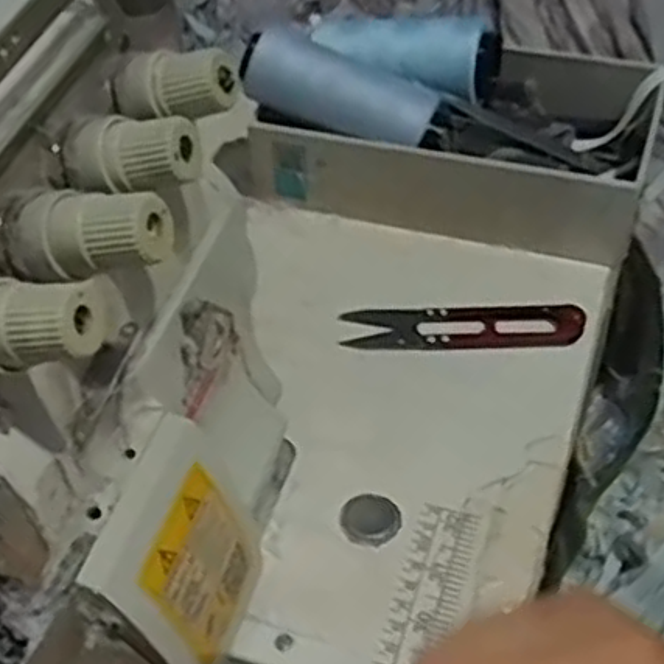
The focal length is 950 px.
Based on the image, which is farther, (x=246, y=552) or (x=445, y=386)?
(x=445, y=386)

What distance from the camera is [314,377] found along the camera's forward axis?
0.47m

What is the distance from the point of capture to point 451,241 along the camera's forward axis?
1.780 feet

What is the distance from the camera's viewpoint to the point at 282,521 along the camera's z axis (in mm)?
416

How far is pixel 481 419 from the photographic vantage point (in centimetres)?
45.8

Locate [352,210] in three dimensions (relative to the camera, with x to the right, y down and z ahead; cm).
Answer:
(1.0, -6.6, 55.4)

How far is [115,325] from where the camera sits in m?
0.29

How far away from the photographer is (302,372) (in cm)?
47.5

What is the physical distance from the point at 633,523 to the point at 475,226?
0.42 metres

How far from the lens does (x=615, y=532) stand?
843 mm

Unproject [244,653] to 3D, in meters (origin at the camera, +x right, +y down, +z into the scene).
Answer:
(-0.035, 0.129, 0.367)

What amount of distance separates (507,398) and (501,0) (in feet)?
5.75

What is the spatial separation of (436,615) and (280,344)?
17.2 centimetres

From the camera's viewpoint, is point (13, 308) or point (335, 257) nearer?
point (13, 308)

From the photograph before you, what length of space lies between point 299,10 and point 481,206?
5.623 feet

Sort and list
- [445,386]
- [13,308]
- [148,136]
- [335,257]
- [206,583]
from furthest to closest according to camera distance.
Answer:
[335,257]
[445,386]
[206,583]
[148,136]
[13,308]

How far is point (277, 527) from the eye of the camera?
0.41 m

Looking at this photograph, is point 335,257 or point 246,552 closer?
point 246,552

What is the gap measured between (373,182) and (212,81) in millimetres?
267

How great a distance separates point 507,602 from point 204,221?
0.19 metres

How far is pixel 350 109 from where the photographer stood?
518mm

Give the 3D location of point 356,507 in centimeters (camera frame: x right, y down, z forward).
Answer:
(1.1, 7.9, 41.8)

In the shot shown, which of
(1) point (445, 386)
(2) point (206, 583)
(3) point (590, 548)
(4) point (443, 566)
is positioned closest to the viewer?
(2) point (206, 583)
